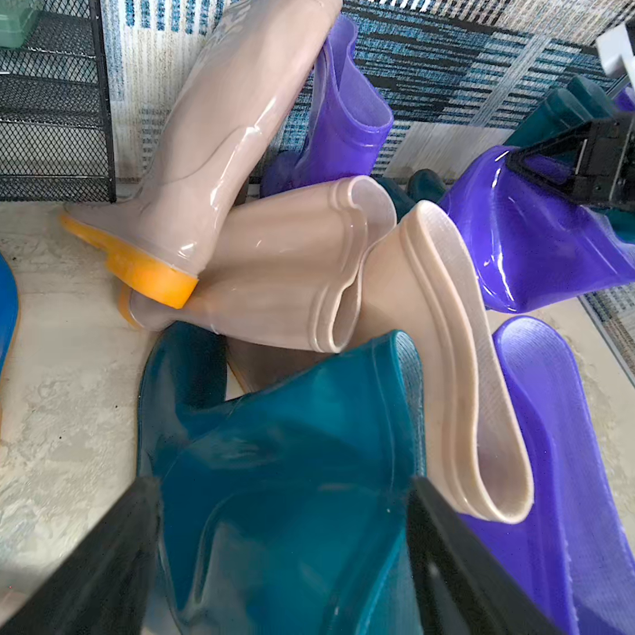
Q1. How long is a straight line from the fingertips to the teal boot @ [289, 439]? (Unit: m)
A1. roughly 0.162 m

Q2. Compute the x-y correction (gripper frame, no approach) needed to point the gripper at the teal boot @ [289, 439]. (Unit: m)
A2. right by 0.002 m, then down by 0.112 m

